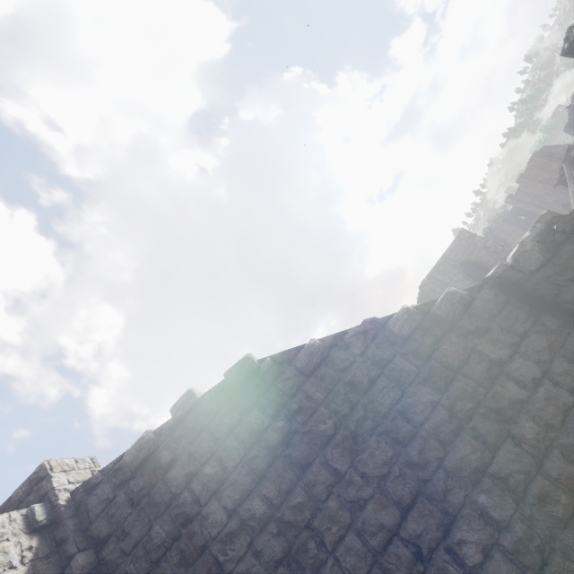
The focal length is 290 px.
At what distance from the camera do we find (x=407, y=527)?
409 cm

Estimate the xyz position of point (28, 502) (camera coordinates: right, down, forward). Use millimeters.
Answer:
(-5018, 4184, 5566)

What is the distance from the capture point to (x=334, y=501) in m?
4.46

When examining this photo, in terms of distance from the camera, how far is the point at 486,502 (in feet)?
13.2

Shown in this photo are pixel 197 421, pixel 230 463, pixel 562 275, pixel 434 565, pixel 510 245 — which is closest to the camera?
pixel 434 565

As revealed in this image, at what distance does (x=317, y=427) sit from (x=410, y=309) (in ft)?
9.13

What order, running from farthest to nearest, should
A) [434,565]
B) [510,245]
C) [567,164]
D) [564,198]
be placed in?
[510,245], [564,198], [567,164], [434,565]

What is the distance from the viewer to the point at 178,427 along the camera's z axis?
18.7 feet

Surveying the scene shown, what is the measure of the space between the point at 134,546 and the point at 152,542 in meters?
0.35

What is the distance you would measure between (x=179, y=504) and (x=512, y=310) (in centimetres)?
682

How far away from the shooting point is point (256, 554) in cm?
442

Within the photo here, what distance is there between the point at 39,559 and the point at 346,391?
5.78 meters

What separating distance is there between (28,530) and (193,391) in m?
3.37

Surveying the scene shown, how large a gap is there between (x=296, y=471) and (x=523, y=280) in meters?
5.08

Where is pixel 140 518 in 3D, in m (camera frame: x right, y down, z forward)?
(-2.62, 4.14, 5.12)

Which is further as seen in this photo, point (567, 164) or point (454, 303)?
point (567, 164)

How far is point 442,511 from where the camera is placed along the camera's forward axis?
4078 millimetres

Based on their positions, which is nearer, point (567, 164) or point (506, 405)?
point (506, 405)

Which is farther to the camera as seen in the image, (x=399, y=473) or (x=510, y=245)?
(x=510, y=245)

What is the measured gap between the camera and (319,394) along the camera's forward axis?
208 inches

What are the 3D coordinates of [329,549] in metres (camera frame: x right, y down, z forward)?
(0.63, 3.85, 4.21)

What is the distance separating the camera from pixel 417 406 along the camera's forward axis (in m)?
4.78

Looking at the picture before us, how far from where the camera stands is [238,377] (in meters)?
5.75
